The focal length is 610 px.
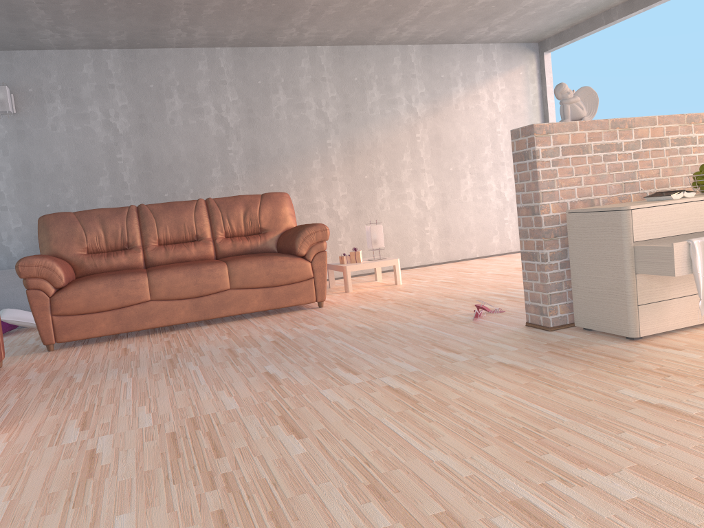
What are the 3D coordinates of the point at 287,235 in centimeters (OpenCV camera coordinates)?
(-53, -23, 499)

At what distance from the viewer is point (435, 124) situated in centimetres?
690

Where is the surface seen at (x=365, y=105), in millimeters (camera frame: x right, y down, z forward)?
(145, -1717, 6607)

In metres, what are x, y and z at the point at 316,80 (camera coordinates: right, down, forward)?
(-0.37, -1.93, 6.41)

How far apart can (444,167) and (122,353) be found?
436 cm

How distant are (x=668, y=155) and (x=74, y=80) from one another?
5.00m

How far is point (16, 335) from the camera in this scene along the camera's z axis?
5.05 m

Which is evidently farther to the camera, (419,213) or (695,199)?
(419,213)

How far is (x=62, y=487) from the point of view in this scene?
1.82m

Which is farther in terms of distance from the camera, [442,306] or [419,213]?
[419,213]

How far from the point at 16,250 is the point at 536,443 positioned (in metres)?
5.25

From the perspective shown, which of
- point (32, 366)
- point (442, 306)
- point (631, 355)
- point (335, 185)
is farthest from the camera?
point (335, 185)

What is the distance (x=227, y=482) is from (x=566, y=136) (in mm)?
2374

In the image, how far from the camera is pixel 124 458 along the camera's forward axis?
78.9 inches

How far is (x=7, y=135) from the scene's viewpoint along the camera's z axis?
5.48 metres

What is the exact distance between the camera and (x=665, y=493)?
141cm

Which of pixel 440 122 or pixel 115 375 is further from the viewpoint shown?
pixel 440 122

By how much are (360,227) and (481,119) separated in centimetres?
196

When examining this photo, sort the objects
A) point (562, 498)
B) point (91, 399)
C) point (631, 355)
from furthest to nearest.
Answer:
point (91, 399), point (631, 355), point (562, 498)

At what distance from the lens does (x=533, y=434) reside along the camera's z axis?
1.83 metres

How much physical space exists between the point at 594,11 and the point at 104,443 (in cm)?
617

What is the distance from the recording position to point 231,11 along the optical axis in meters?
5.06

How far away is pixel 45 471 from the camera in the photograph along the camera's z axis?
1.97 m
